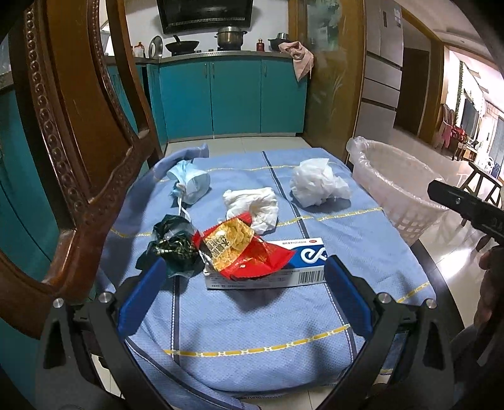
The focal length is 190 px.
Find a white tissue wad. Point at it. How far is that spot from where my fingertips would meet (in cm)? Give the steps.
Where the fingertips would meet: at (243, 253), depth ≈ 13.1 cm
White tissue wad: at (252, 205), depth ≈ 24.4 cm
Ahead = object depth − fingertip depth = 24.4 − 13.1 = 11.3 cm
Right of the fingertips ≈ 1.1 cm
Down from the fingertips ≈ -3.2 cm
Distance = √(ahead² + right² + down²) = √(11.3² + 1.1² + (-3.2)²) = 11.8 cm
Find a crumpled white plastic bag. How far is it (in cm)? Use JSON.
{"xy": [318, 183], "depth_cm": 25.3}
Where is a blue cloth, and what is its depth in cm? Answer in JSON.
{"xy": [252, 331], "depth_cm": 15.4}
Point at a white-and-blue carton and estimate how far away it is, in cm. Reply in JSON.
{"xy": [293, 271], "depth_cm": 18.6}
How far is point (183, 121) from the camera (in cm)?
153.7
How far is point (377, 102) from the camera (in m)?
1.385
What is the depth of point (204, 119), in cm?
155.7
